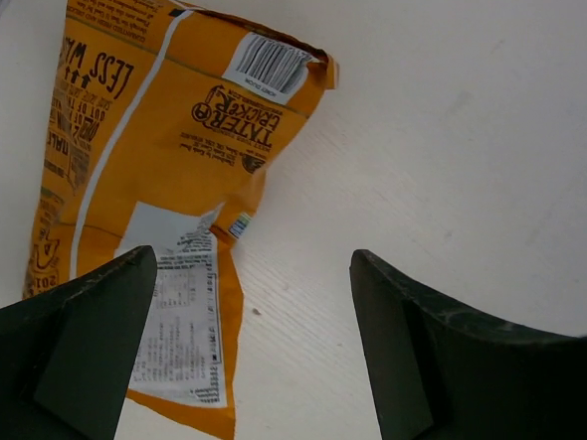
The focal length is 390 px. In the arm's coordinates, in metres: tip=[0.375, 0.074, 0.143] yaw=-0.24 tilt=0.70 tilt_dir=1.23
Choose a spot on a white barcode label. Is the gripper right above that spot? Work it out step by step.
White barcode label: pixel (268, 66)
Going straight down, the gripper lands at: (243, 208)
Offset right in the image ≈ 0.011 m
Offset up in the image ≈ 0.079 m
Image right, in the arm's axes = (cos(yaw), sin(yaw)) = (cos(-0.24), sin(-0.24)) = (0.971, -0.238)
Image up, in the arm's axes = (-sin(yaw), cos(yaw)) = (0.238, 0.971)
Move = offset right · image right + offset up · image up = 0.011 · (0.971, -0.238) + 0.079 · (0.238, 0.971) = (0.029, 0.074) m
Goal = tip + move = (0.375, 0.074) + (0.029, 0.074) = (0.404, 0.148) m
Length of the move = √(0.029² + 0.074²) = 0.079 m
Lined up (within 0.02 m)? 0.079 ≥ 0.02, so no
